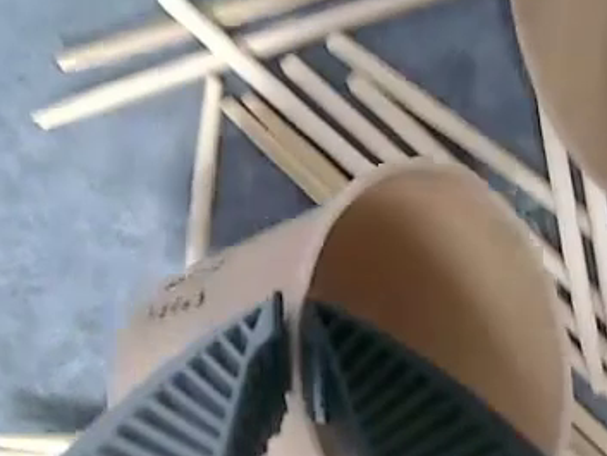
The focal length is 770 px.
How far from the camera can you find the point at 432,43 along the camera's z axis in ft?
0.684

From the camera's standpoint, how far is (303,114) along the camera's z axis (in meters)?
0.215

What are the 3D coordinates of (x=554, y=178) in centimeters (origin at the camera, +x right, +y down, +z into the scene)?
(7.1, -1.4, 21.6)

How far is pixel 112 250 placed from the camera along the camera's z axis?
0.240m

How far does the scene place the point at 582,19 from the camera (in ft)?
0.606

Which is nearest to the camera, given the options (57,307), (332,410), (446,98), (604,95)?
(332,410)

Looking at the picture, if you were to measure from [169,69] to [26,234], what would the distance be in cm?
6.9

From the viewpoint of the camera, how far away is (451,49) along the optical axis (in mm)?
209

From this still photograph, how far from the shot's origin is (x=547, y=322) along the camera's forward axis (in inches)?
6.56

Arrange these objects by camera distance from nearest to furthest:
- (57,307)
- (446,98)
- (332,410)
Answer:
(332,410) < (446,98) < (57,307)

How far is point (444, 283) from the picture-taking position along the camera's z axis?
7.17 inches

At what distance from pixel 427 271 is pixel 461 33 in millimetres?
68

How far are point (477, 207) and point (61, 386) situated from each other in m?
0.160

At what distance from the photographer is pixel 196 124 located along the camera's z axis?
222mm

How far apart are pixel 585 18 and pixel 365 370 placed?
0.120m

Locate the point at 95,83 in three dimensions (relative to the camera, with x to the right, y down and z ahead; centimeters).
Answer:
(-5.8, -4.1, 22.0)

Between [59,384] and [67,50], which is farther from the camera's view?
[59,384]

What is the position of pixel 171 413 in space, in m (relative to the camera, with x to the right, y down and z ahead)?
(-0.017, 0.024, 0.102)

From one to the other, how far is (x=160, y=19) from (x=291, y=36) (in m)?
0.036

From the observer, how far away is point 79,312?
0.819 feet

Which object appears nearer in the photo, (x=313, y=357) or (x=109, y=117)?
(x=313, y=357)

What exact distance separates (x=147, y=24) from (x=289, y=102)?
0.144 ft

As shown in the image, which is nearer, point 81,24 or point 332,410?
point 332,410
